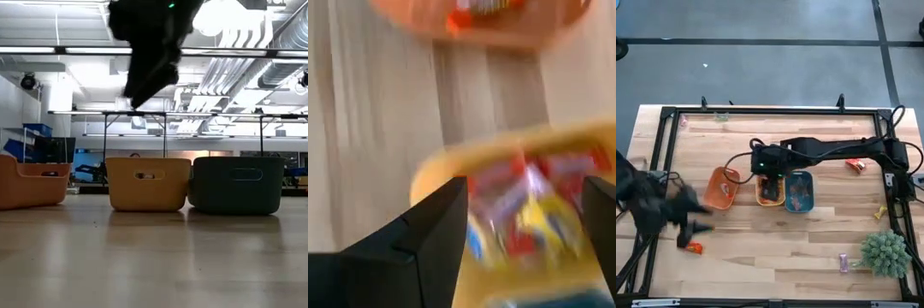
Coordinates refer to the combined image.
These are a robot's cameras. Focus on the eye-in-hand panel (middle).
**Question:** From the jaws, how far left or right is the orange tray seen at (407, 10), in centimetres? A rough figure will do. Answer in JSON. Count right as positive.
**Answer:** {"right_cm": -9}

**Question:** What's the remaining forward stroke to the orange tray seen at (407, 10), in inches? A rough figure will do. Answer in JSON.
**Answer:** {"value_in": 7}

